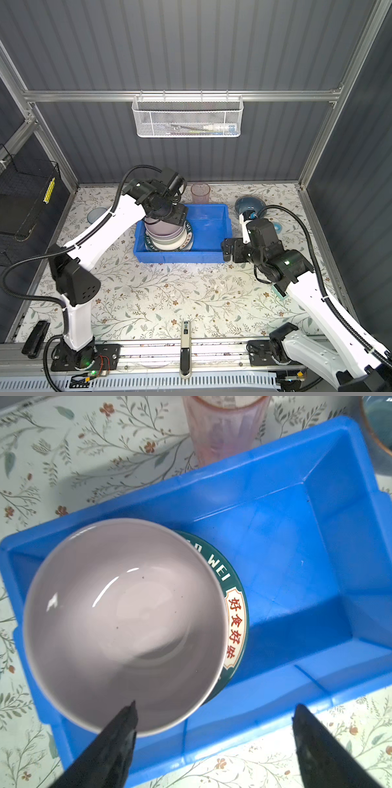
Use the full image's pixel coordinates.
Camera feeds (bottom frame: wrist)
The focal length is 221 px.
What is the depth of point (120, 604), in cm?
22.0
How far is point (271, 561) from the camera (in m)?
0.30
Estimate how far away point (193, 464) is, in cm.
30.5
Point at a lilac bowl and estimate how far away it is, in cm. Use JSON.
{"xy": [122, 626], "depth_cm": 22.3}
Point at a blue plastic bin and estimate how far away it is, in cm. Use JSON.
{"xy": [322, 599], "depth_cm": 30.0}
